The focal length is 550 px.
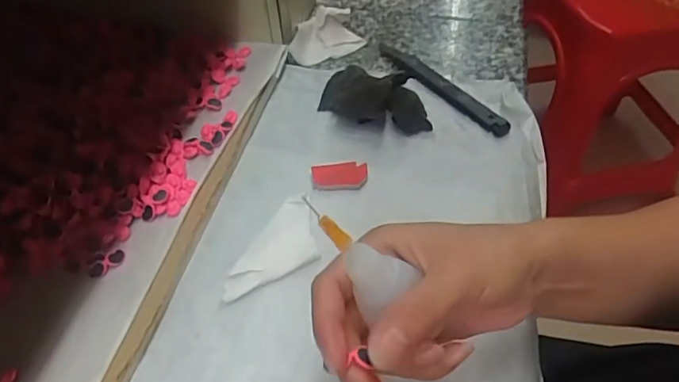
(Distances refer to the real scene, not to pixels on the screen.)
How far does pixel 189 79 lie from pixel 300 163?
118 mm

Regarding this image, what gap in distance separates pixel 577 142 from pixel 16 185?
107.7cm

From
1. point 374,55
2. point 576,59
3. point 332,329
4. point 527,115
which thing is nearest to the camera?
point 332,329

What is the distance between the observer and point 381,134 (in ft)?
1.382

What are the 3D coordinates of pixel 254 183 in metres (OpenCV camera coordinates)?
(-0.060, -0.005, 0.388)

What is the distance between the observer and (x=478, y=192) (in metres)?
0.394

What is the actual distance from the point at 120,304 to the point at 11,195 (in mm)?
102

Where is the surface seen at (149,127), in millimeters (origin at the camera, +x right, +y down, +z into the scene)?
(-139, -47, 402)

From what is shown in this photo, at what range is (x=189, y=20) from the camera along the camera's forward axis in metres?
0.594

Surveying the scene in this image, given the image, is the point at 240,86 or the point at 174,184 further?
the point at 240,86

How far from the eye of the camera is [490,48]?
1.658 feet

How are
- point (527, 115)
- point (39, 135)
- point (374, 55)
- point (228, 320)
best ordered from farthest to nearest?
point (374, 55) > point (527, 115) > point (39, 135) > point (228, 320)

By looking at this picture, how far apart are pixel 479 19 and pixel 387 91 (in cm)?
19.4

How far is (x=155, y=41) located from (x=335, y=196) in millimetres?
221

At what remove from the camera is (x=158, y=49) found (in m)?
0.464

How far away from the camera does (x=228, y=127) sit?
39.8 centimetres

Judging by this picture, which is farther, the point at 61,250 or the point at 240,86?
the point at 240,86

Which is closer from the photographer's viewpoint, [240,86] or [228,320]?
[228,320]

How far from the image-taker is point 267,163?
15.84 inches

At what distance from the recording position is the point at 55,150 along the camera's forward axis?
1.168 feet

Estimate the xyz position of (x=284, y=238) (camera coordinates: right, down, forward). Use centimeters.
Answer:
(-3.5, 3.1, 35.3)

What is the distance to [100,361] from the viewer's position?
0.294 m

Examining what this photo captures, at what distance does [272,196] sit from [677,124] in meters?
1.202
